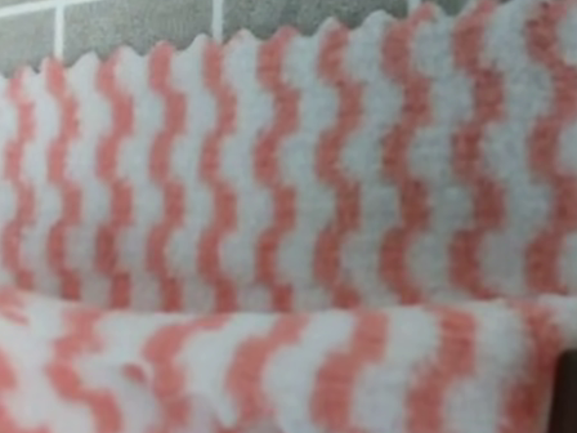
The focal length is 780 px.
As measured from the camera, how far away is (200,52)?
0.19 metres

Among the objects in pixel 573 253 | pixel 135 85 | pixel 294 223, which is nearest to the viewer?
pixel 573 253

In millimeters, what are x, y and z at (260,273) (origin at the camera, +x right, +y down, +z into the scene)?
(-6, 13, 175)

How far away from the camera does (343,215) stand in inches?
6.60

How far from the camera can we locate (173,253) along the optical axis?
7.29 inches

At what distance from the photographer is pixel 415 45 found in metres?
0.17

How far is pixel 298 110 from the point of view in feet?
0.58

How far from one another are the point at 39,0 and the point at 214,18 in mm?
56

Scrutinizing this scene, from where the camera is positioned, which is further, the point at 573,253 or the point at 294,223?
the point at 294,223

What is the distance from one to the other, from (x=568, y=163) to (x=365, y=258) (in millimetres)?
44

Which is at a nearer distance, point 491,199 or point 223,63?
point 491,199

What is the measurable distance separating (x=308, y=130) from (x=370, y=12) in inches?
1.12

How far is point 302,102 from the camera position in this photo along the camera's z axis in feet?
0.58

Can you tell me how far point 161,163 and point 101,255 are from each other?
28 mm

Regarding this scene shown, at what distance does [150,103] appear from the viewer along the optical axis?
0.19 meters

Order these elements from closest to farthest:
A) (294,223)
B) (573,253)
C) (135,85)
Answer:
(573,253) → (294,223) → (135,85)

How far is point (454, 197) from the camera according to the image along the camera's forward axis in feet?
0.52

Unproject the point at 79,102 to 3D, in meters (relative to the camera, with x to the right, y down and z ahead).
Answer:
(-0.053, -0.029, 0.202)

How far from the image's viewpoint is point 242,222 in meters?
0.18

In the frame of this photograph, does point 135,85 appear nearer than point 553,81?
No

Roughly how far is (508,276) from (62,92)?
0.399ft

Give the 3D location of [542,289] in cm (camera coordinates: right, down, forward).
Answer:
(4.8, 1.4, 14.8)

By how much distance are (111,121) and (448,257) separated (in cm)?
9.2
